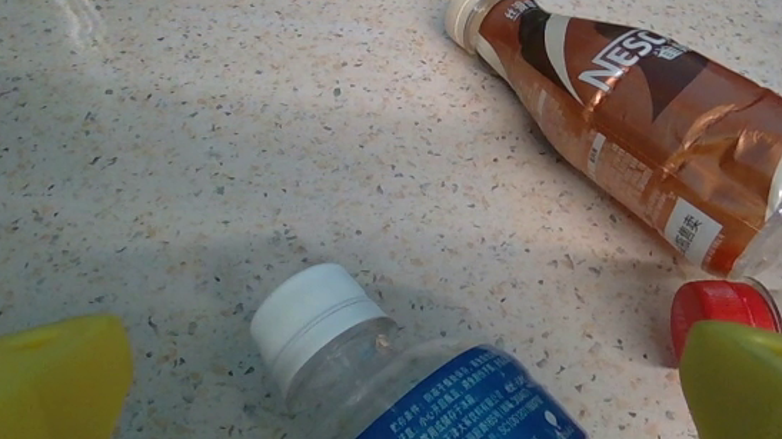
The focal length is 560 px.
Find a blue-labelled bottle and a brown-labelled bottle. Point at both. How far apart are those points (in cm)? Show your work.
Blue-labelled bottle: pixel (432, 409), depth ≈ 10.6 cm
Brown-labelled bottle: pixel (641, 136), depth ≈ 17.6 cm
Offset across the image ≈ 8.9 cm
Depth offset = 17.6 - 10.6 = 7.0 cm
Distance = √(offset across the image² + depth offset²) = √(8.9² + 7.0²) = 11.3 cm
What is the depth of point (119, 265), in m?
0.184
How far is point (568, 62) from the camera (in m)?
0.202
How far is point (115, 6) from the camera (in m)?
0.282
